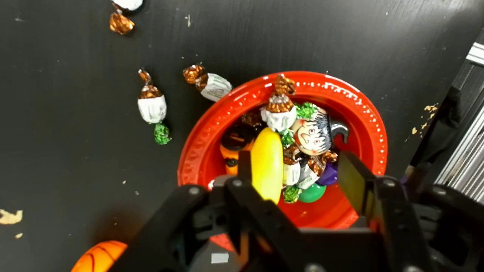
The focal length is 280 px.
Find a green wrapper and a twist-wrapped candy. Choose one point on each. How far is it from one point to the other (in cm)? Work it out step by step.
Green wrapper: at (162, 131), depth ≈ 23.9 cm
Twist-wrapped candy: at (214, 86), depth ≈ 22.0 cm
Gap in the image plane ≈ 5.9 cm
Depth gap = 23.9 - 22.0 = 1.9 cm
Total distance = √(gap in the image plane² + depth gap²) = √(5.9² + 1.9²) = 6.2 cm
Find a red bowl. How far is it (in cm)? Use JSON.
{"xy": [328, 214], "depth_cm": 25.3}
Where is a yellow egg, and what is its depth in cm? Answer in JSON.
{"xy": [266, 153], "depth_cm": 19.8}
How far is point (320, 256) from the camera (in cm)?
7.7
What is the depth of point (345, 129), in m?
0.21
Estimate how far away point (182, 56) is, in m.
0.22
